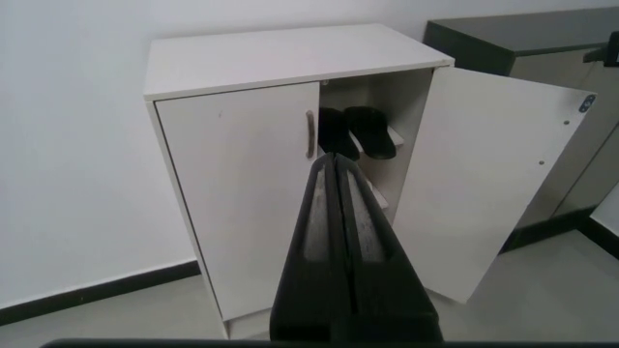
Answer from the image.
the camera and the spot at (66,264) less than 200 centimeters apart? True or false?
True.

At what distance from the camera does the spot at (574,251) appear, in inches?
Approximately 49.8 inches.

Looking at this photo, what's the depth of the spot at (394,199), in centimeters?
Approximately 81.0 centimeters.

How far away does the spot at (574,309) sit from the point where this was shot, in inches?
Approximately 43.6 inches.

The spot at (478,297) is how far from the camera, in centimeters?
Approximately 108.5 centimeters.

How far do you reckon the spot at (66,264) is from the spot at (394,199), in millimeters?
Approximately 934 millimeters.

